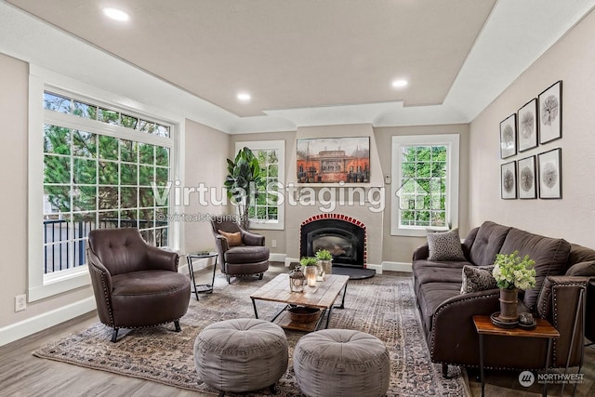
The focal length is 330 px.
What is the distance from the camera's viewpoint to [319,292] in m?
3.23

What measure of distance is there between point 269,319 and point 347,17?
284 cm

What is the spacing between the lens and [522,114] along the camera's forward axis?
10.9 feet

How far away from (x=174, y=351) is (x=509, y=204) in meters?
3.67

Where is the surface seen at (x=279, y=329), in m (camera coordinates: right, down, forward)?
(-0.13, 0.93, 2.37)

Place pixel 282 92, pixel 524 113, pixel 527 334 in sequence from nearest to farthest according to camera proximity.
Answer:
pixel 527 334 → pixel 524 113 → pixel 282 92

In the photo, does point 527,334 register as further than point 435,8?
No

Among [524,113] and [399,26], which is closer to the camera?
[399,26]

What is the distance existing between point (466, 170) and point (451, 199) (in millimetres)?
519

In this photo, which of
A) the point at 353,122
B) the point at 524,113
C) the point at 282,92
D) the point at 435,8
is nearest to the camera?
the point at 435,8

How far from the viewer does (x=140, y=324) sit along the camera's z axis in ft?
9.54

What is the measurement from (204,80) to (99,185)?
68.9 inches

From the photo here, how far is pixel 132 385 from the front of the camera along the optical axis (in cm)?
226

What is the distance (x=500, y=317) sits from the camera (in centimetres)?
207

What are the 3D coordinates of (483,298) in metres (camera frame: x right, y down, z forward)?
(1.23, 0.66, 2.21)

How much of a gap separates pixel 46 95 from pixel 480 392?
4.52 meters

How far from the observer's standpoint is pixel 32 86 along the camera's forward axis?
311cm

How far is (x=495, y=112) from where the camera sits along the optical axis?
13.6 feet

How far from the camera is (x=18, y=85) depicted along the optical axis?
2998 millimetres

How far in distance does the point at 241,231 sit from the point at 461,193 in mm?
3675

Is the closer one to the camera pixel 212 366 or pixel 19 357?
pixel 212 366

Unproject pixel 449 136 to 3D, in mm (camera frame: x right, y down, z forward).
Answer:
(2503, -1026, 5516)

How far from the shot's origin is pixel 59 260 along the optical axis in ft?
11.7
